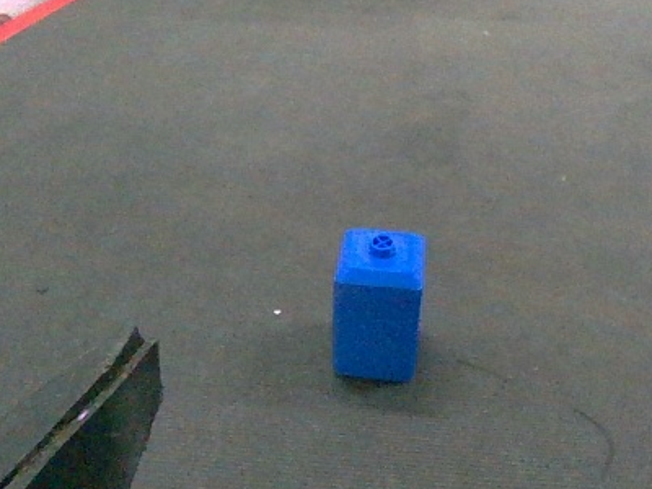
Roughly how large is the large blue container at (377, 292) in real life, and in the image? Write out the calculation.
Physical span ≈ 8.3 cm
Opposite edges: (371, 379), (383, 231)
Span in the image = √((383 − 371)² + (379 − 231)²) = 148 px
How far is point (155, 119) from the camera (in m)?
0.636
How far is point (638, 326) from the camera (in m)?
0.405
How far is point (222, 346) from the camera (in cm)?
37.7
